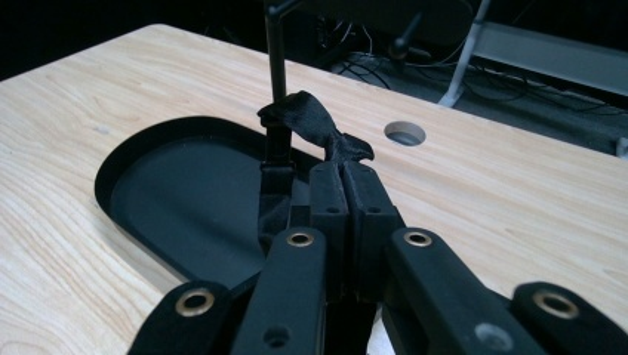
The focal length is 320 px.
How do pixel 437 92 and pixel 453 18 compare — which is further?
pixel 437 92

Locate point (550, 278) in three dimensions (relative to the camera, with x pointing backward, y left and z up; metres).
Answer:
(-0.256, -0.190, -0.082)

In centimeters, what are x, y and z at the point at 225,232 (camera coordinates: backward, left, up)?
(-28.2, 7.7, -4.9)

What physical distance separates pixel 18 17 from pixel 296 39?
1.019 metres

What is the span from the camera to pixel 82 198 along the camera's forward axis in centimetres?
31.2

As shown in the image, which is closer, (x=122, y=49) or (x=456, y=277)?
(x=456, y=277)

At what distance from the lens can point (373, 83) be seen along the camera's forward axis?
1.702 metres

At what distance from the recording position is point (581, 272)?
10.24 inches

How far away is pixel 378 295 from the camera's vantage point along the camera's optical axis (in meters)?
0.080

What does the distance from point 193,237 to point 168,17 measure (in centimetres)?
137.5

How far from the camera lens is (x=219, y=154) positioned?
1.162 ft

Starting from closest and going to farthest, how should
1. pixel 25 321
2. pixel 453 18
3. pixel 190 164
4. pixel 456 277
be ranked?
pixel 456 277, pixel 453 18, pixel 25 321, pixel 190 164

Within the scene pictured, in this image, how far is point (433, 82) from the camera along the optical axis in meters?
1.717

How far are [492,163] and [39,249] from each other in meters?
0.444

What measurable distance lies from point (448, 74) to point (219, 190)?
1.778 meters

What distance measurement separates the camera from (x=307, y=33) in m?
1.536

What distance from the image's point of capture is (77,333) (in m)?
0.224

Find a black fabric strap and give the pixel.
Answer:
(308, 114)
